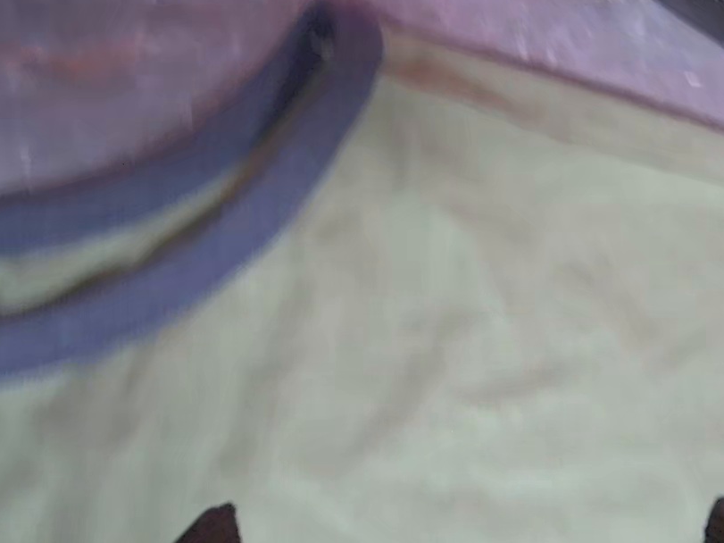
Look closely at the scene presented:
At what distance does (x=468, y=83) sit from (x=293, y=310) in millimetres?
98

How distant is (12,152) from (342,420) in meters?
0.125

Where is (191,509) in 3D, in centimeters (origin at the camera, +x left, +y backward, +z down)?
(4.9, -20.7, 6.6)

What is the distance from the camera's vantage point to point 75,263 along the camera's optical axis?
0.198 metres

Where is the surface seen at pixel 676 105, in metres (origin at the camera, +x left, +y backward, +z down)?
(-0.134, -0.230, -0.065)

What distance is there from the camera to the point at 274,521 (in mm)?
211

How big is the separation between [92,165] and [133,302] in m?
0.041

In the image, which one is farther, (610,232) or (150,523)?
(610,232)

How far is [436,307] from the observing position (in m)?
0.217

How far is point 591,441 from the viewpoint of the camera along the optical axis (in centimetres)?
22.9

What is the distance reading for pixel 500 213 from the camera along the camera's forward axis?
21.9 centimetres

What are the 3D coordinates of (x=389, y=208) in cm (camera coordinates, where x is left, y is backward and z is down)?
(-1.1, -21.2, -2.1)

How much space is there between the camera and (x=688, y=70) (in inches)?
9.09

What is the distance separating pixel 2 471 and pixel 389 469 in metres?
0.111

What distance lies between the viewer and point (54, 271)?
7.78 inches

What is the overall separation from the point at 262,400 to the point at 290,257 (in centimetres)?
4.3

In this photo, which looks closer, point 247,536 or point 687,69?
point 247,536

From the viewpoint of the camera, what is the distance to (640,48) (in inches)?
8.92

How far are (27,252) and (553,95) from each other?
0.181 meters

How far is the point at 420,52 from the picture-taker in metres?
0.212

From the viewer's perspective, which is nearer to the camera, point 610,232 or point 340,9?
point 340,9
